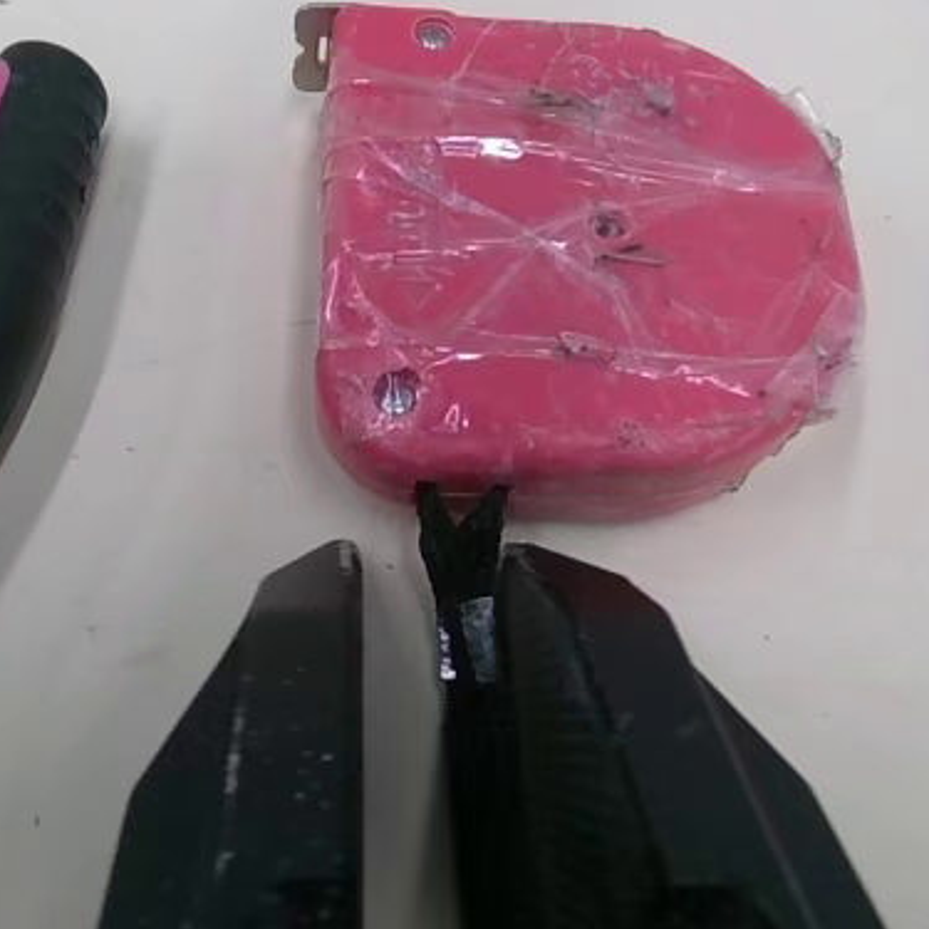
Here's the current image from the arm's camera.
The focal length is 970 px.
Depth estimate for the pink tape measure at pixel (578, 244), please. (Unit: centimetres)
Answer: 10 centimetres, roughly.
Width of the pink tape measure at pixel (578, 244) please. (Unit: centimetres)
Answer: Probably around 6 centimetres.
